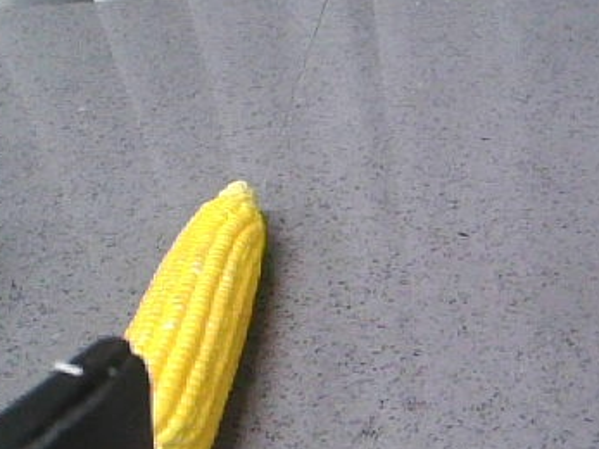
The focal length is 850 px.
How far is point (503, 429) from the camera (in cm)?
35.4
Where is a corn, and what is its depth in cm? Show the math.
Location: (187, 330)
Endpoints: (137, 316), (243, 348)
Apparent size = sqrt((243 - 137)^2 + (348 - 316)^2) = 111 px
Physical size ≈ 4.8 cm
Distance from the camera = focal length * physical size / apparent size = 850 * 4.8 / 111 = 36.8 cm
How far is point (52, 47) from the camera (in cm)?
70.8
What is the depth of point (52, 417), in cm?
9.1
